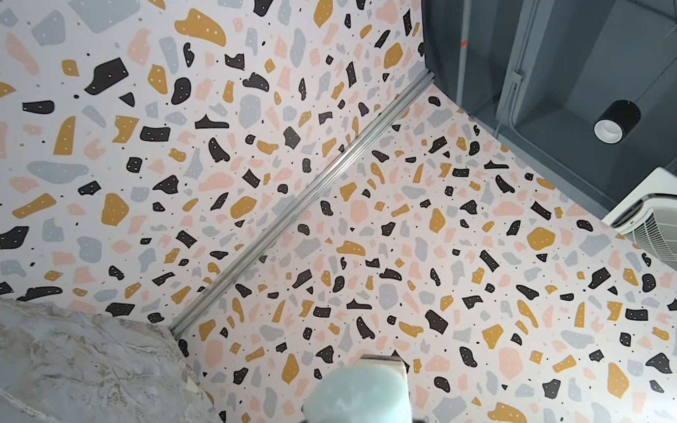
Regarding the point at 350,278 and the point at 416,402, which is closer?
the point at 416,402

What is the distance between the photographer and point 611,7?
2.255m

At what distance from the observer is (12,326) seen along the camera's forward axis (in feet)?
1.645

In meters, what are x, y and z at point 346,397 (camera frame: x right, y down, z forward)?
(0.002, 0.036, 0.065)

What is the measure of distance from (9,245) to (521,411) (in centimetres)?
93.8

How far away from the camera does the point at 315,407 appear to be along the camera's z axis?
0.211ft

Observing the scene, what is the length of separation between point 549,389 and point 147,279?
0.884 m

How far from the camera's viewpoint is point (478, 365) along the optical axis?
679mm

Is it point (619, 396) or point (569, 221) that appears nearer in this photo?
point (619, 396)

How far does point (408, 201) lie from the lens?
869mm

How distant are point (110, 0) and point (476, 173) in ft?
2.525

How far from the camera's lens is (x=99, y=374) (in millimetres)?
546

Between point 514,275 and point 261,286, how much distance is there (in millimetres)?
633

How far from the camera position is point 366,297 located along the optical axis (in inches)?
31.33

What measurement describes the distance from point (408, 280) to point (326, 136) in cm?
38.9

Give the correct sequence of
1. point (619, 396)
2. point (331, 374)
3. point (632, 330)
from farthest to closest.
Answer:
point (632, 330) → point (619, 396) → point (331, 374)

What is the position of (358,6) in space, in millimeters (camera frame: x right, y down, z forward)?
(46, -373, 707)

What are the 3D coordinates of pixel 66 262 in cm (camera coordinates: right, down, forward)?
(-45.7, 8.5, 59.6)

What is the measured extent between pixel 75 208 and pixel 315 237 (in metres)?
0.482

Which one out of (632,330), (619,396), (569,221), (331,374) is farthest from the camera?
(569,221)

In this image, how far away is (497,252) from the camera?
77.4 centimetres

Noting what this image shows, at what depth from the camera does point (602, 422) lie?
57.4cm
